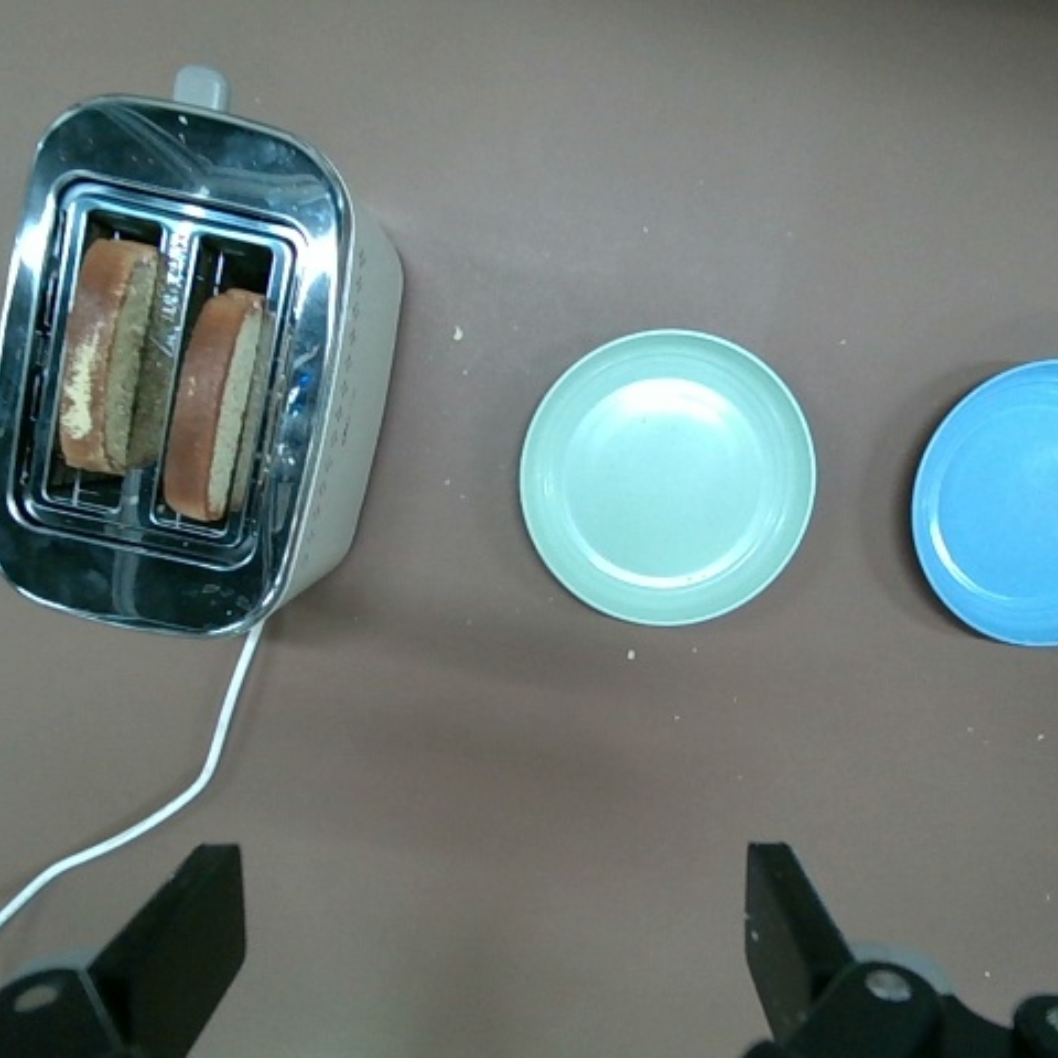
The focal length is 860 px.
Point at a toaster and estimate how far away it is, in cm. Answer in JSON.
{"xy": [243, 208], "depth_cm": 39.0}
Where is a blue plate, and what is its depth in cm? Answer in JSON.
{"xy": [1052, 497], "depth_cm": 59.8}
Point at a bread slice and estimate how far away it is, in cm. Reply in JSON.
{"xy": [219, 364], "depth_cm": 35.9}
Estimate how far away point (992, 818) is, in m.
0.64
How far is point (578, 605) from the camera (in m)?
0.61
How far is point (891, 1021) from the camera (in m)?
0.10
